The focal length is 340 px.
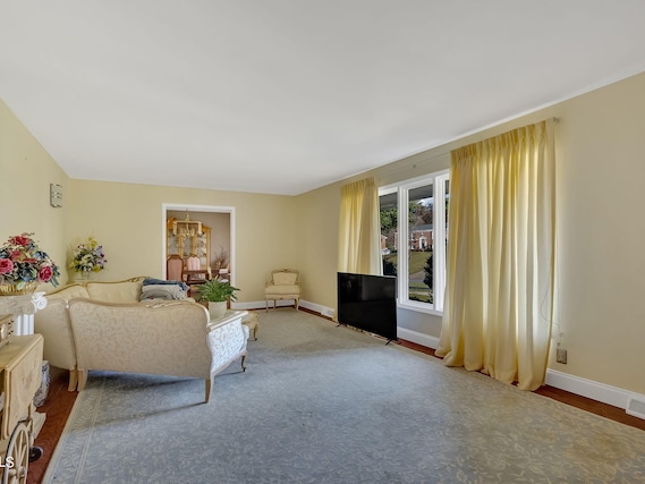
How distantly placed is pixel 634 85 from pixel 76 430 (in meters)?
4.98

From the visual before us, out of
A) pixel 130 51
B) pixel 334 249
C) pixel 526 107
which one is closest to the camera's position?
pixel 130 51

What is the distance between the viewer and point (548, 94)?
294cm

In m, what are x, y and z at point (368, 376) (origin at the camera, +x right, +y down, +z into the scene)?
(0.48, 1.39, 3.54)

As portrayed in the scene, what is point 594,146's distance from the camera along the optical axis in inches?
116

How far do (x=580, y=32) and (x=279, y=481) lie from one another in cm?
318

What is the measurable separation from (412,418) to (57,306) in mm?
3214

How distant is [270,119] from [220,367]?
2.43m

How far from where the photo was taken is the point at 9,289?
92.3 inches

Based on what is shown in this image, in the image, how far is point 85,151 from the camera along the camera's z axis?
4453 mm

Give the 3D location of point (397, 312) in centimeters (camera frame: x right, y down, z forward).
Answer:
(110, 104, 507)

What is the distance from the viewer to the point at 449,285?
4070 mm

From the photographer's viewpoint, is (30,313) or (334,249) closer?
(30,313)

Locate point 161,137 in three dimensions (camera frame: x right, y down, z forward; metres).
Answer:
(-1.85, -1.20, 3.90)

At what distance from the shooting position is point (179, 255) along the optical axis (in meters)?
9.21

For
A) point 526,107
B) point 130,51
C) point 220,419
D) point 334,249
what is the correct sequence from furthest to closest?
point 334,249
point 526,107
point 220,419
point 130,51

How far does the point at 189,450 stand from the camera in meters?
2.24

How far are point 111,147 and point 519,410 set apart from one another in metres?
5.22

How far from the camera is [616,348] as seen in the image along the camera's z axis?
9.19 feet

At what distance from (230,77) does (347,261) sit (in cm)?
397

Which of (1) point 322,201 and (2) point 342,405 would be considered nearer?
(2) point 342,405

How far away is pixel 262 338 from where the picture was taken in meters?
5.02

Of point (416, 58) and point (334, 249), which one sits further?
point (334, 249)
